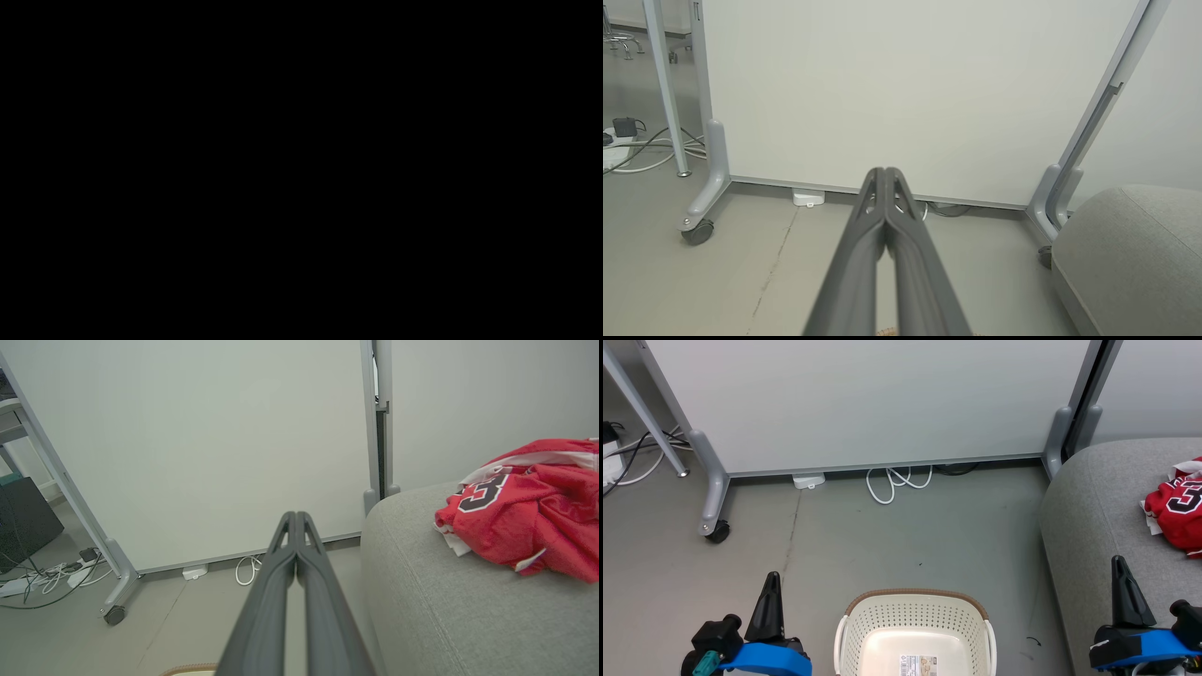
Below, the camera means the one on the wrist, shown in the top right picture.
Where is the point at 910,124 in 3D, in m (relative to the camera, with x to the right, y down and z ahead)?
(0.021, -0.117, 0.738)

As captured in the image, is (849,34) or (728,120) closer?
(849,34)

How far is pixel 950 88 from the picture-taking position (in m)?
0.696

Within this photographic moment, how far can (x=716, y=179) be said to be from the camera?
28.98 inches

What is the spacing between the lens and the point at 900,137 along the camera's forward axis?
0.758 m

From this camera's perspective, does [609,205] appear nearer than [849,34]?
No

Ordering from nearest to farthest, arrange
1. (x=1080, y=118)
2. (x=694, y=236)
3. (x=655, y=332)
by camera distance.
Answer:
(x=655, y=332) → (x=694, y=236) → (x=1080, y=118)

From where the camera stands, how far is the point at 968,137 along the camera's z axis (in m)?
0.774

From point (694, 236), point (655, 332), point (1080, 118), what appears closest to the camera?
point (655, 332)

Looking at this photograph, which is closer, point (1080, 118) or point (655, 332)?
point (655, 332)

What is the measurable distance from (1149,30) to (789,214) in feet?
3.423

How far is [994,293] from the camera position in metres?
0.708

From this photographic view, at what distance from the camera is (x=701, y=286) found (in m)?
0.569

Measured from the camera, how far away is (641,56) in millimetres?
1830

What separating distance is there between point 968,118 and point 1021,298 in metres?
0.472

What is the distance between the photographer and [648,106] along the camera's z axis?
122.7cm

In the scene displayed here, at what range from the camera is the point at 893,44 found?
0.630 m

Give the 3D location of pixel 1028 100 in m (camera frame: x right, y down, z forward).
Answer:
(0.330, -0.175, 0.734)

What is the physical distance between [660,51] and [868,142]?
0.614 meters

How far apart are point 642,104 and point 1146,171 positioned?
2047 millimetres

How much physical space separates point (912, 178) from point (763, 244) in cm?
43.3

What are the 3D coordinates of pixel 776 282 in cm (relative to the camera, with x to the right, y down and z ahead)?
(-27.7, 25.4, 61.6)

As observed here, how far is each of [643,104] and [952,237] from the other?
59.30 inches
